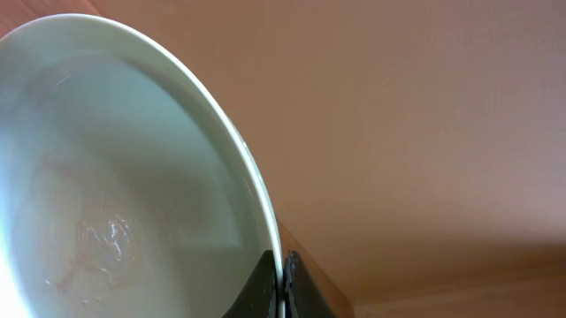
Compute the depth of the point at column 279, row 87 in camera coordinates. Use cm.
48.9 centimeters
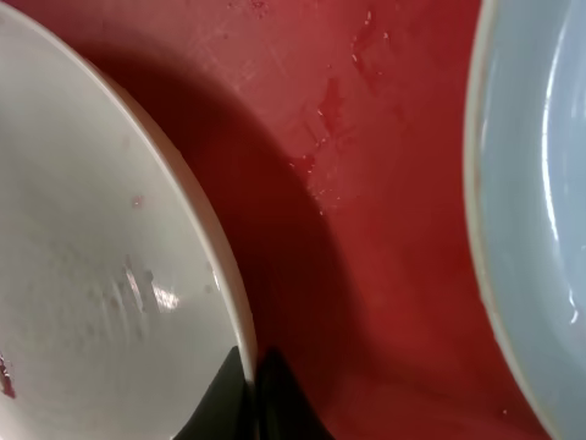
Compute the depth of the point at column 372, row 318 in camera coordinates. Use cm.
9.7 centimeters
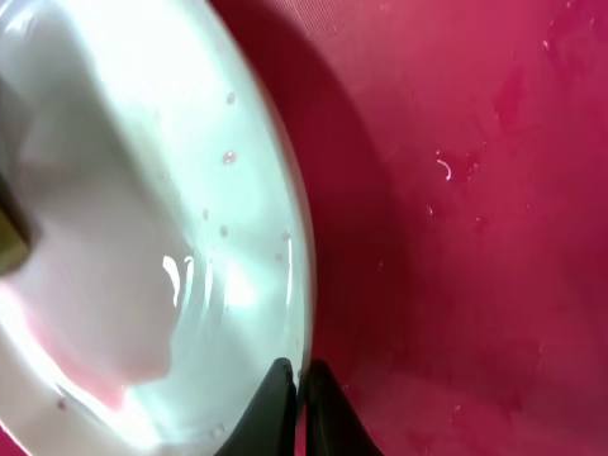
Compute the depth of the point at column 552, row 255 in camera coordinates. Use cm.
8.2 centimeters
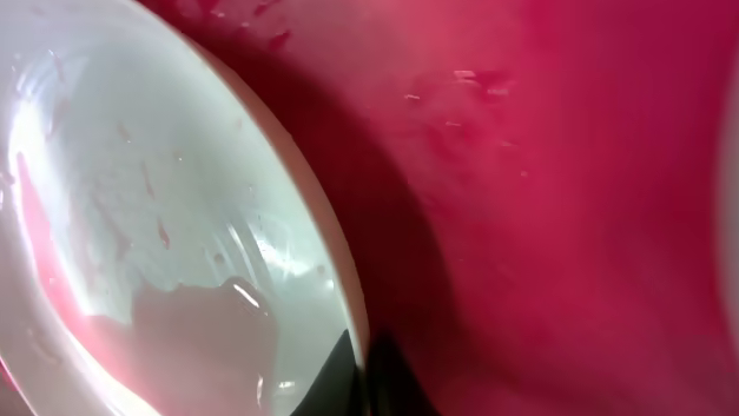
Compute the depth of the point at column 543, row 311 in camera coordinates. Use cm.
8.5 centimeters
